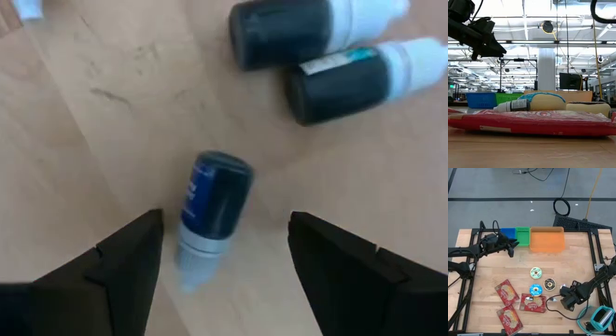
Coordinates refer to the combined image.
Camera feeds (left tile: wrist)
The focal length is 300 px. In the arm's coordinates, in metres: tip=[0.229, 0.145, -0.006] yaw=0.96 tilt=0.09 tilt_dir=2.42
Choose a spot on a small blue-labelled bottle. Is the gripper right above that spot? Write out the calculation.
Small blue-labelled bottle: at (212, 200)
Where the gripper would land: (224, 220)
Gap right in the image ≈ -0.006 m
Gap up in the image ≈ 0.012 m
Image right, in the arm's axes = (cos(yaw), sin(yaw)) = (cos(0.96), sin(0.96)) = (0.574, 0.819)
Image up, in the arm's axes = (-sin(yaw), cos(yaw)) = (-0.819, 0.574)
Move = gap right × image right + gap up × image up = -0.006 × (0.574, 0.819) + 0.012 × (-0.819, 0.574) = (-0.013, 0.002) m
Goal = tip + move = (0.229, 0.145) + (-0.013, 0.002) = (0.216, 0.147) m
Length of the move = √((-0.013)² + 0.002²) = 0.013 m
Lined up (within 0.02 m)? 0.013 < 0.02, so yes
